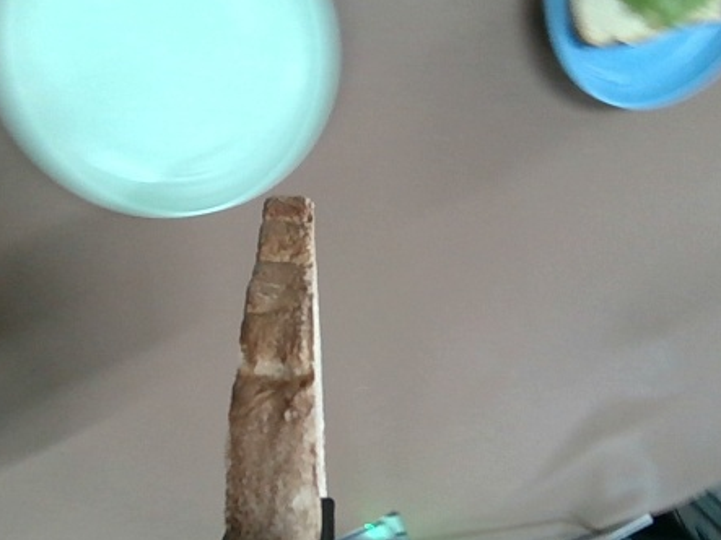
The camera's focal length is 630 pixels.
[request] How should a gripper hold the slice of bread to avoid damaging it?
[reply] Gently, without squashing it.
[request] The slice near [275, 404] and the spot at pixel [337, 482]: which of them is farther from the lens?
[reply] The spot at pixel [337, 482].
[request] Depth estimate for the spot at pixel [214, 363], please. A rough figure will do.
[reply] Its depth is about 0.52 meters.
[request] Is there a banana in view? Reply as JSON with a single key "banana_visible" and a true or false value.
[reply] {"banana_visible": false}
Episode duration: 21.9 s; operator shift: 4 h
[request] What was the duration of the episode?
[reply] The episode lasted 21.9 s.
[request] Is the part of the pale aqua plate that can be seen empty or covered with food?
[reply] The visible part of the pale aqua plate is empty.
